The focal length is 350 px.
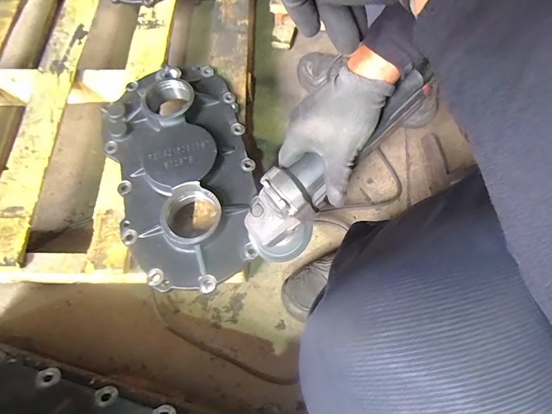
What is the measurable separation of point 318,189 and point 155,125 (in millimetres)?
314

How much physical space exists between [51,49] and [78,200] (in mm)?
295

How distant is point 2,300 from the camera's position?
0.58m

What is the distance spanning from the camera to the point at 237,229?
0.50 metres

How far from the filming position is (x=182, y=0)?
0.86 metres

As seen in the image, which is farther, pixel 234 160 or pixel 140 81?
pixel 140 81

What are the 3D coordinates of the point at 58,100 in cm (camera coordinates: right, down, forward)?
(-38.8, -19.0, 62.1)

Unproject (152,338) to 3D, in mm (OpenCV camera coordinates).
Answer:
(-197, 211, 557)

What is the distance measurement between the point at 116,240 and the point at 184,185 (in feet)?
0.42

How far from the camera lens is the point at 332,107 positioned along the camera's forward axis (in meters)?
0.35

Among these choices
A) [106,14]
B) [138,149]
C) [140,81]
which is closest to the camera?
[138,149]

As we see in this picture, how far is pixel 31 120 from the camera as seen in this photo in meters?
0.61

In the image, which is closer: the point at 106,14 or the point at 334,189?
the point at 334,189

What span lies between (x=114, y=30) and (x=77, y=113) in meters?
0.26

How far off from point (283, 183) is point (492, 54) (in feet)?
0.96

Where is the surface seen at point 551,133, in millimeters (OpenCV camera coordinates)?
(84, -22, 106)

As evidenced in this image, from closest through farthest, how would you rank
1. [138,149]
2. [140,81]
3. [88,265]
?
[88,265] < [138,149] < [140,81]

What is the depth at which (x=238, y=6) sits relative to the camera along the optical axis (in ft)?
2.37

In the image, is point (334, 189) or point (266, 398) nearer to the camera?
point (334, 189)

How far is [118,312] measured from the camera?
22.61 inches

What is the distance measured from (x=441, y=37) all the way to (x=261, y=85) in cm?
69.2

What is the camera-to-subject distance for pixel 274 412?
512 mm

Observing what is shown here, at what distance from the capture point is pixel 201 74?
0.63m
